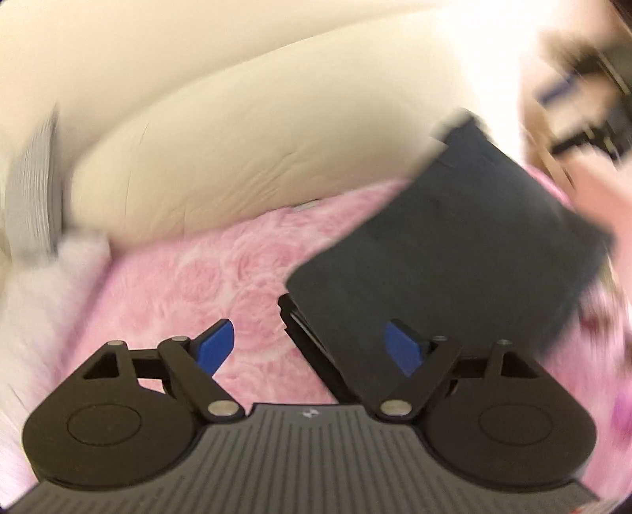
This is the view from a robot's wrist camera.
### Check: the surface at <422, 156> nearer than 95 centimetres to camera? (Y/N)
Y

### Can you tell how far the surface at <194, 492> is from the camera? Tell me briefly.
From the viewpoint of this photo, the surface at <194, 492> is 3.7 centimetres away.

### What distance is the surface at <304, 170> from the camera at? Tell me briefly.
The surface at <304, 170> is at a depth of 43.8 centimetres.

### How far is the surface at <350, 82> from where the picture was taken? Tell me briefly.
The range from the camera to the surface at <350, 82> is 36.1 centimetres.

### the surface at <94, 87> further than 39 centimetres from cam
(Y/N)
Y

